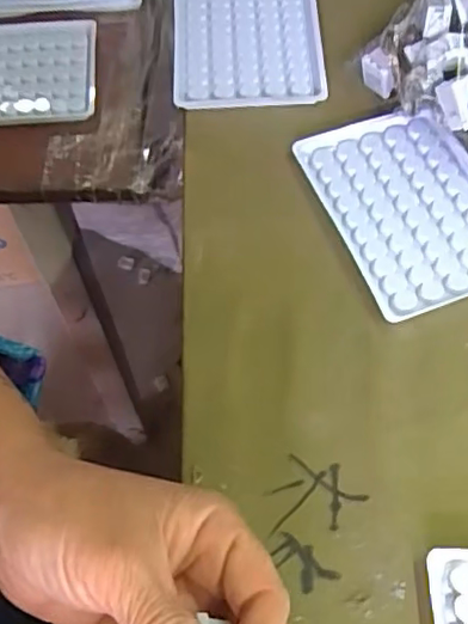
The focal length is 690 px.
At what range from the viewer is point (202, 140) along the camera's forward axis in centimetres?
42.1

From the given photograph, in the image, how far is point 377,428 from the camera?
330 millimetres

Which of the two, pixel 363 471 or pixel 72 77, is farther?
pixel 72 77

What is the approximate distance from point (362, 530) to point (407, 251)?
0.152m

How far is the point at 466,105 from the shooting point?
14.70 inches

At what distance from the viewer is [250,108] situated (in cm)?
43.1

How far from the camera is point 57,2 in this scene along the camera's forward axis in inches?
20.69

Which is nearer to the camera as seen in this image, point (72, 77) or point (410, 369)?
point (410, 369)

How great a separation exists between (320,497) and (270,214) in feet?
0.532

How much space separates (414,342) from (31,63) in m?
0.345

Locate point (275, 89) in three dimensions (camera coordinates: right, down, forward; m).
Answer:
(0.026, -0.137, 0.432)

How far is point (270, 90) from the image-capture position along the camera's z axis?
0.432 m

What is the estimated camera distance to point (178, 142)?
0.478 meters

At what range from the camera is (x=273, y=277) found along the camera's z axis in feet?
1.226

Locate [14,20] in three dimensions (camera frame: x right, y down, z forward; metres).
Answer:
(-0.161, -0.214, 0.526)

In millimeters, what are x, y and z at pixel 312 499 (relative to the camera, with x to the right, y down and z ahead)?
(37, 87, 314)

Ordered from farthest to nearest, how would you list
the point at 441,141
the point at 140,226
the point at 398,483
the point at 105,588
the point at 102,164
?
the point at 140,226
the point at 102,164
the point at 441,141
the point at 398,483
the point at 105,588

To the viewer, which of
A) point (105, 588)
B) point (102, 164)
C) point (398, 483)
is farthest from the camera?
point (102, 164)

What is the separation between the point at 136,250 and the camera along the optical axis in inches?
49.02

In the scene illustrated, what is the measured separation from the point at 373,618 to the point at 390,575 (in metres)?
0.020

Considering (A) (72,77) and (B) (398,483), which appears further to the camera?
(A) (72,77)

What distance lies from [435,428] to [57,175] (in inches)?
11.46

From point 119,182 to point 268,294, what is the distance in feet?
0.487
